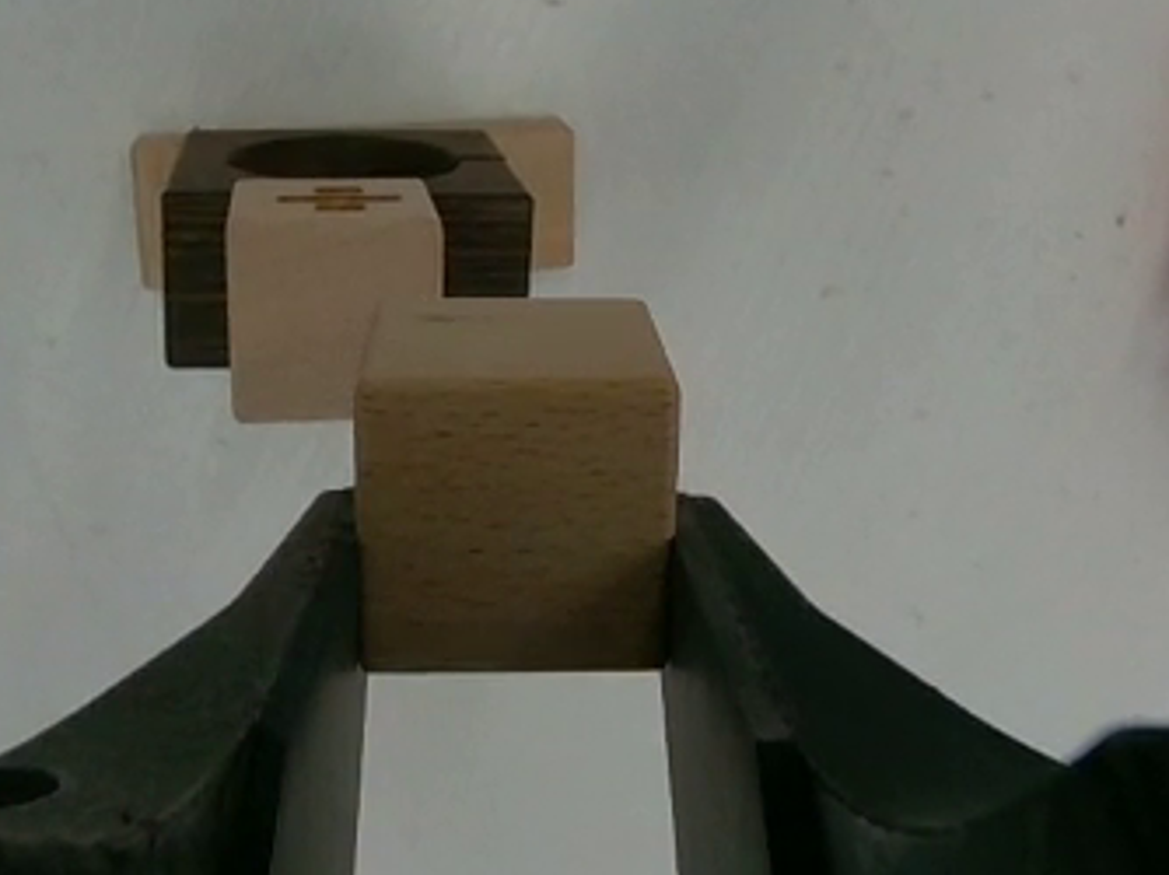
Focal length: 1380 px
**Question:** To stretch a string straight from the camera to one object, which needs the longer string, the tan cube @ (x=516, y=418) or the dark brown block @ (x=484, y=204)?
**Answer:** the dark brown block

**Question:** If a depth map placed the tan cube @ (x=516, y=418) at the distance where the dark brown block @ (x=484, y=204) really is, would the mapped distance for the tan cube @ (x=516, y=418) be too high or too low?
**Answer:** too high

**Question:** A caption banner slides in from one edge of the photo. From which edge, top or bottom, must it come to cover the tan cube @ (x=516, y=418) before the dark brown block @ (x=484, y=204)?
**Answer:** bottom

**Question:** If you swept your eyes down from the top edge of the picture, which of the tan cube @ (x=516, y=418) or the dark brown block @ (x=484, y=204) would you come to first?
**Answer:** the dark brown block

